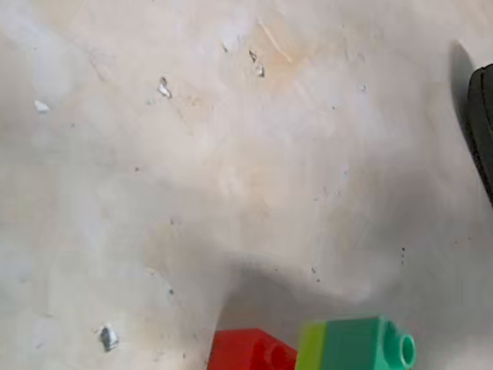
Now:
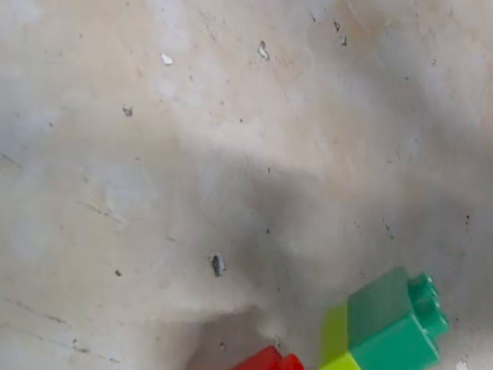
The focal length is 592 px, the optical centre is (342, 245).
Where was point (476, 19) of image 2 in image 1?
[409, 41]
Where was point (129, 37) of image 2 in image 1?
out of view
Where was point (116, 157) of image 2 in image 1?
out of view
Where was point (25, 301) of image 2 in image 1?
out of view
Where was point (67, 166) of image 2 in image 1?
out of view
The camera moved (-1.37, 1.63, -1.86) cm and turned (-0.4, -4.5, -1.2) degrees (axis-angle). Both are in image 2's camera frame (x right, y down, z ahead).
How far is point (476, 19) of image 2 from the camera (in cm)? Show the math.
In image 1: (409, 41)
Lens distortion: small, but non-square pixels can throw off triangulation
Depth ~ 39.6 cm
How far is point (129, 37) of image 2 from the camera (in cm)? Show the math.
In image 1: out of view, so can't triangulate
Depth ~ 17.7 cm
